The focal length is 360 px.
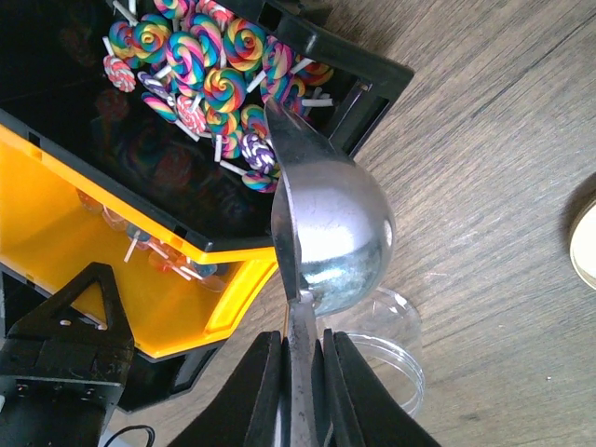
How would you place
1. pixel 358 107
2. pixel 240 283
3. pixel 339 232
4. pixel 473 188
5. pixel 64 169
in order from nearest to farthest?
pixel 339 232
pixel 358 107
pixel 64 169
pixel 473 188
pixel 240 283

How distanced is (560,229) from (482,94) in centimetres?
9.4

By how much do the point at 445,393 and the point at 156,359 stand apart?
240mm

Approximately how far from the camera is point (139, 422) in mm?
529

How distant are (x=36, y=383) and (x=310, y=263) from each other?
188 mm

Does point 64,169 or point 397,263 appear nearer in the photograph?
point 64,169

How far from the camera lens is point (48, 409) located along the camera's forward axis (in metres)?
0.19

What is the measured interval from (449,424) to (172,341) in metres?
0.26

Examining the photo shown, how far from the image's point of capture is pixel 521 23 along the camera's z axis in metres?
0.17

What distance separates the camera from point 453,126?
0.20 meters

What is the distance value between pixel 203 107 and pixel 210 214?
69mm

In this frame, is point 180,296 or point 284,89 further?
point 180,296

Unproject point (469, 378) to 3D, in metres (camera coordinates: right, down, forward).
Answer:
(0.141, 0.126, 0.293)

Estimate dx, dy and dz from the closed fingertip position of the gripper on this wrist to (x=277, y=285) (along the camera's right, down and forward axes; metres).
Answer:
(-0.017, 0.017, 0.205)

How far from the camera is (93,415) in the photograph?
209mm

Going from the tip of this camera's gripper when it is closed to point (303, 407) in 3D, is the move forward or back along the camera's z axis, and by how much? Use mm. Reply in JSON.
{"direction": "back", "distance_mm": 21}

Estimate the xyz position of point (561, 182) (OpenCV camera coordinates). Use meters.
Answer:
(0.145, -0.022, 0.197)

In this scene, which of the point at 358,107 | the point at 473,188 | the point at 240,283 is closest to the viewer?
the point at 358,107

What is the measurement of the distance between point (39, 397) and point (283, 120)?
199mm

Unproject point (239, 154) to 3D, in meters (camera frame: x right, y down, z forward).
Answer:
(-0.036, -0.044, 0.230)

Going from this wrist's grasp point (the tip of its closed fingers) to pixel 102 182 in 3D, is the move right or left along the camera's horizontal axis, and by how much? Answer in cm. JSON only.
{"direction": "left", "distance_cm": 10.1}

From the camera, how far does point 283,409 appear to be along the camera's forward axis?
7.9 centimetres

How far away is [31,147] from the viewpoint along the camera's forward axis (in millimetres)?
188

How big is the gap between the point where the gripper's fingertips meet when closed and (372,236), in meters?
0.04

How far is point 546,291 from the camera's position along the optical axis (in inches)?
9.18

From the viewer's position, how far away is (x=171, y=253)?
0.960 feet

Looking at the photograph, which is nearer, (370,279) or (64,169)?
(370,279)
